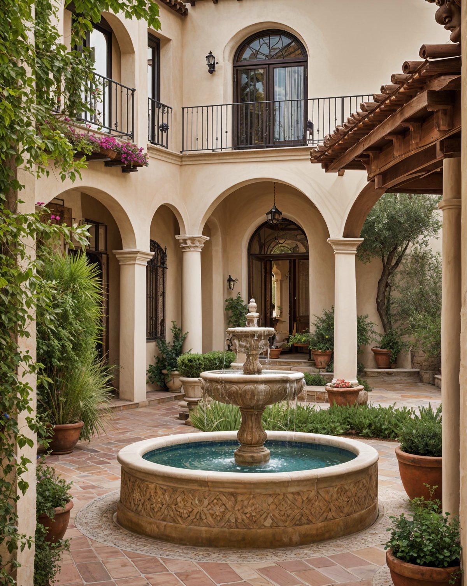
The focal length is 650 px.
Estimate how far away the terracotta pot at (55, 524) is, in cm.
484.0
